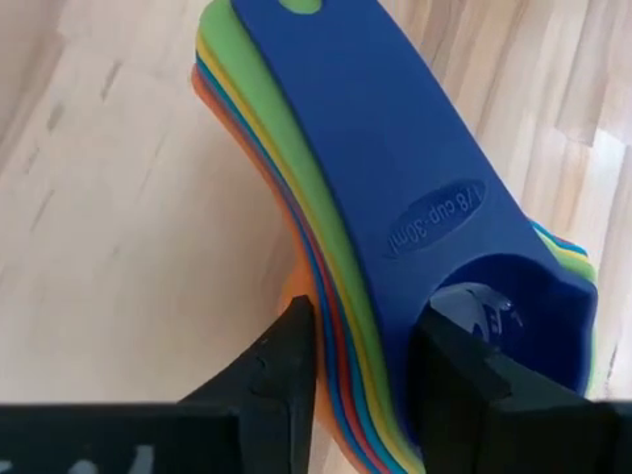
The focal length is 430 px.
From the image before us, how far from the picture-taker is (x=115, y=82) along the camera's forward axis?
142 mm

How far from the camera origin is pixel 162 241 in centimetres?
14.6

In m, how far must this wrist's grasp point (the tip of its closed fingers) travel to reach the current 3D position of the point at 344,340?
0.02

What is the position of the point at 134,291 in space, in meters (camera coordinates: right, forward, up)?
(-0.060, 0.142, -0.018)

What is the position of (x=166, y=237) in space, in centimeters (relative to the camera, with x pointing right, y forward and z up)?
(-5.1, 14.6, 0.0)

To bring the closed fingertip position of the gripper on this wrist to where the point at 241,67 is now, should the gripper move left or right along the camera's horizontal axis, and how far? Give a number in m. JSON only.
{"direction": "left", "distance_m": 0.027}

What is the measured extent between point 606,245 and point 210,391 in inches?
8.88

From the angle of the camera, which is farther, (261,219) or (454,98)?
(454,98)

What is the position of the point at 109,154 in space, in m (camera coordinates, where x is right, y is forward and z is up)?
(-0.068, 0.141, 0.027)

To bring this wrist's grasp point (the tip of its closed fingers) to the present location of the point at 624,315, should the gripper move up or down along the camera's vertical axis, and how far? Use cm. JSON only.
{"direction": "down", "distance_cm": 2.2}

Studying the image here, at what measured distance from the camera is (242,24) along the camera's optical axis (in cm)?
9.1

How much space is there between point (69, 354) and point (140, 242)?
0.04 m

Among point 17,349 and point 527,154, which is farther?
point 527,154

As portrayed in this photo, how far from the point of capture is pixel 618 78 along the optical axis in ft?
0.73

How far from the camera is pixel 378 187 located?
9.1 cm

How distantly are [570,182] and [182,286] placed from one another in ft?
0.61

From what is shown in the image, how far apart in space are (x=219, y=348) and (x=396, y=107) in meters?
0.10

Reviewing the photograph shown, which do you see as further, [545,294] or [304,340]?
[545,294]

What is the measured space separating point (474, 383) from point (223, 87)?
0.254 feet

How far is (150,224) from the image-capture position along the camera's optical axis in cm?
14.5

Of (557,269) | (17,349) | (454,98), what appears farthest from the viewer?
(454,98)

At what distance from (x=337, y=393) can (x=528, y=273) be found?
54mm

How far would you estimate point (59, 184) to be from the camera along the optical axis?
136 millimetres

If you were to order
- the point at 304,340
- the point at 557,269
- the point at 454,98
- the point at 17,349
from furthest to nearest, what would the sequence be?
the point at 454,98 → the point at 17,349 → the point at 557,269 → the point at 304,340

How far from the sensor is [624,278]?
0.22 m

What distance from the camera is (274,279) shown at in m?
0.16

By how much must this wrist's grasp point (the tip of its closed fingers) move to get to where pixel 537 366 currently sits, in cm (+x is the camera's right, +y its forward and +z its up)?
(4.6, 0.0, -1.5)
